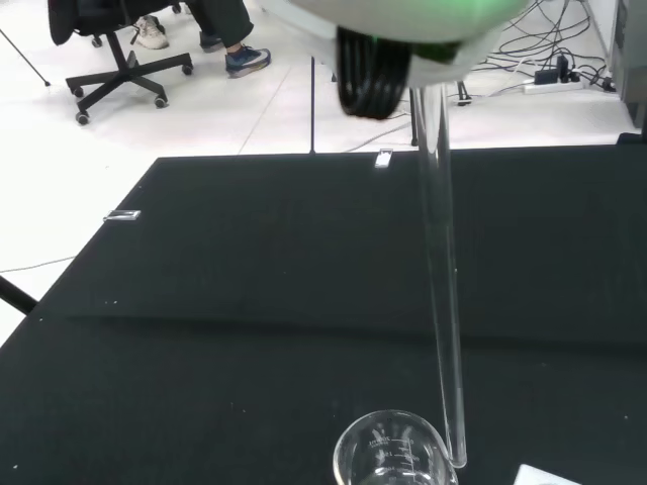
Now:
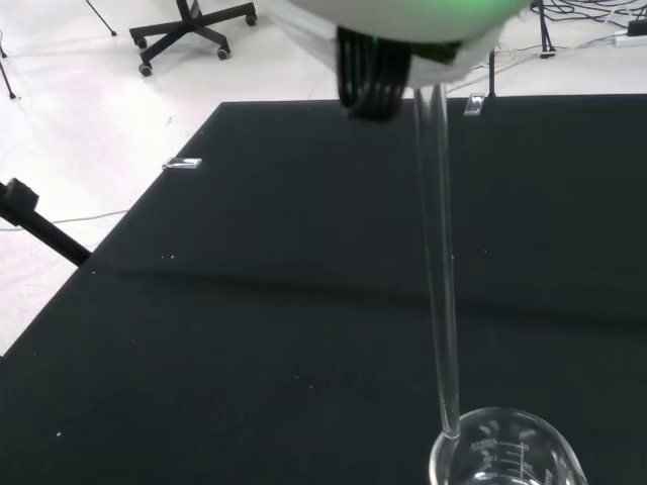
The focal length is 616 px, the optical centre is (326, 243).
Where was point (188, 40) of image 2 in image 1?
[125, 89]
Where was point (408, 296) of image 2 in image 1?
[327, 327]
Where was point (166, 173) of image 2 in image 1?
[106, 225]
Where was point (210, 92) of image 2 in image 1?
[148, 140]
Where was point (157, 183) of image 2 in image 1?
[98, 234]
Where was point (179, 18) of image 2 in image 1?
[115, 68]
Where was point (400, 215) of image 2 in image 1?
[321, 257]
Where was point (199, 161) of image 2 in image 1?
[138, 212]
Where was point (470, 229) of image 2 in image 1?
[380, 268]
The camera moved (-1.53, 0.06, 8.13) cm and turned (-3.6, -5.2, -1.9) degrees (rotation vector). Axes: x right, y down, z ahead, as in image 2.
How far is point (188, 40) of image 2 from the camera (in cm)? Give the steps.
Match in image 1: (125, 89)
Lens distortion: small
Corrected for the turn = (125, 89) rotated by (3.6, 5.2, 1.9) degrees = (188, 46)
Disparity in y = 46 − 40 = 6 px, too small to triangulate
Depth ≈ 292.8 cm
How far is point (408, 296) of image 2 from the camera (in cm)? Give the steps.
Match in image 1: (327, 327)
Lens distortion: small
Corrected for the turn = (327, 327) rotated by (3.6, 5.2, 1.9) degrees = (381, 289)
Disparity in x = 381 − 408 = -27 px
Pixels from centre = 381 − 326 = 55 px
Depth = (focal length × move right − pixels from centre × move ahead) ÷ disparity = (616 × (-1.53) − 55 × 8.13) ÷ (-27) = (-942.48 − 447.15) ÷ (-27) = -1389.63 ÷ (-27) = 51.5 cm
